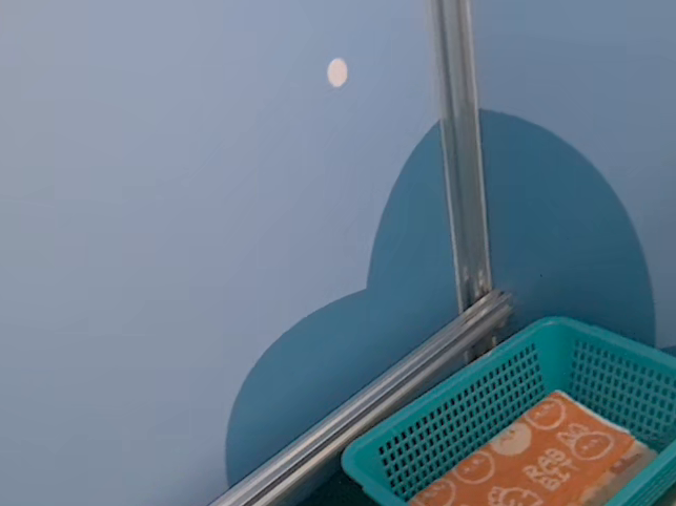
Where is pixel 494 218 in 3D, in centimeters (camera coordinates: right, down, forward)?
(19.6, -3.3, 86.7)

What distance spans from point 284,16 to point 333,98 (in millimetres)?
86

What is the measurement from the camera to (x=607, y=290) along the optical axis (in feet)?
2.574

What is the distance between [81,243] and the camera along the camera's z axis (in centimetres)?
60.7

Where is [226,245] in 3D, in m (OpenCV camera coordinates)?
(-0.099, 0.001, 0.696)

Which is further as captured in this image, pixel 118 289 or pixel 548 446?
pixel 548 446

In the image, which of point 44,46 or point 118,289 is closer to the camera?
point 44,46

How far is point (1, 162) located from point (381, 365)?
1.512 ft

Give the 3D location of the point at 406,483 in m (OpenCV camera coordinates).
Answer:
(0.074, 0.233, 0.723)

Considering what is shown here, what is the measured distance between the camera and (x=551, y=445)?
72.6 centimetres

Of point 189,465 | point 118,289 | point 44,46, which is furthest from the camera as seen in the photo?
point 189,465

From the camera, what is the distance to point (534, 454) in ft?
2.361

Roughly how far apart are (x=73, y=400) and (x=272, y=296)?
0.209 m

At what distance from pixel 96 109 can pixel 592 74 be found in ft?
1.481

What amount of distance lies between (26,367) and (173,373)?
0.127 meters

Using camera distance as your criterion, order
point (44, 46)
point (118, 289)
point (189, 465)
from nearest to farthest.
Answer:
point (44, 46)
point (118, 289)
point (189, 465)

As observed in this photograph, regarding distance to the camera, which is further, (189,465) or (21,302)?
(189,465)

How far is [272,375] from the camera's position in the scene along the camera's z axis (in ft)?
2.494

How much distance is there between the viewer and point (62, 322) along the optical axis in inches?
23.97

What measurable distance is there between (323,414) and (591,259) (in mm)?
352

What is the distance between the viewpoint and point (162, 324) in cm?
66.6

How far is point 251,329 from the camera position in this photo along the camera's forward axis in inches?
28.82

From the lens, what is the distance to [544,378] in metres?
0.806
